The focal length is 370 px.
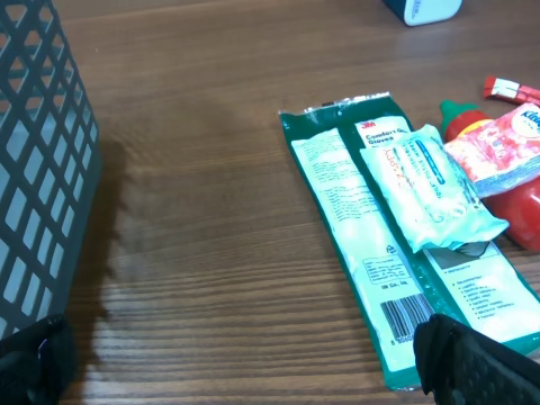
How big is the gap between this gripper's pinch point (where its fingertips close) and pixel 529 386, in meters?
0.06

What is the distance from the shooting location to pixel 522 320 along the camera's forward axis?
0.27 m

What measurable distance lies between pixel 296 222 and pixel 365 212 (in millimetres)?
63

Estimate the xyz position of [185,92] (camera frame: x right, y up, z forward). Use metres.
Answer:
(-0.111, 0.143, 0.470)

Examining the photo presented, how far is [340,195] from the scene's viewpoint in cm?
34.6

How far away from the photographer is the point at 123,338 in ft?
0.94

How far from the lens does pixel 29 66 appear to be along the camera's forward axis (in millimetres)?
233

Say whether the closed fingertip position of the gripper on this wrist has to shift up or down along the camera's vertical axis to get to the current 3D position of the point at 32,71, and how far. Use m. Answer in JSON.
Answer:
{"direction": "up", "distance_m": 0.122}

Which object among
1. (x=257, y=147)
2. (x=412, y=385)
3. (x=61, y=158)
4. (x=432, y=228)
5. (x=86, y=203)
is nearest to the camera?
(x=412, y=385)

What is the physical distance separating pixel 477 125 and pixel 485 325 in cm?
17.6

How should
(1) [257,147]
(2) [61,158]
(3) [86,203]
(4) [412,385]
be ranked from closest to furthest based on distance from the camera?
(4) [412,385]
(2) [61,158]
(3) [86,203]
(1) [257,147]

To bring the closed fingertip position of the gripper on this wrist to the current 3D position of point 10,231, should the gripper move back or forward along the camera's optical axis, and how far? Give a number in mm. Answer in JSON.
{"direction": "forward", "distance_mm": 111}

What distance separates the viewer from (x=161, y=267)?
32.2 centimetres

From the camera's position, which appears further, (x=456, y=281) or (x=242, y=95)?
(x=242, y=95)

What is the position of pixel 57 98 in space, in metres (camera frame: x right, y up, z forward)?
(-0.170, 0.083, 0.282)

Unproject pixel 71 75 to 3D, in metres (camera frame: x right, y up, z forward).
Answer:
(-0.170, 0.108, 0.302)

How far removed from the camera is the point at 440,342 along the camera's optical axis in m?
0.09

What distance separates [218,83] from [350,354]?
0.36 metres

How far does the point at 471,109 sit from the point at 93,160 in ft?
1.25

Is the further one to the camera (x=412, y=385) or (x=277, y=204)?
(x=277, y=204)

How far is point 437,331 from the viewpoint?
0.09 metres

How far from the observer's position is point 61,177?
27.5 cm

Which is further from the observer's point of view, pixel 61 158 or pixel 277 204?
pixel 277 204

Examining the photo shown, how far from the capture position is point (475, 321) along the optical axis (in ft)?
0.90

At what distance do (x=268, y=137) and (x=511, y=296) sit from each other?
26.9 centimetres

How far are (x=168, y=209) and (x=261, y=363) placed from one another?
17.1 centimetres

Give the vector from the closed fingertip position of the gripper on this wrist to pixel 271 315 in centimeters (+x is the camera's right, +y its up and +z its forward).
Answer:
(0.7, -5.7, 20.0)
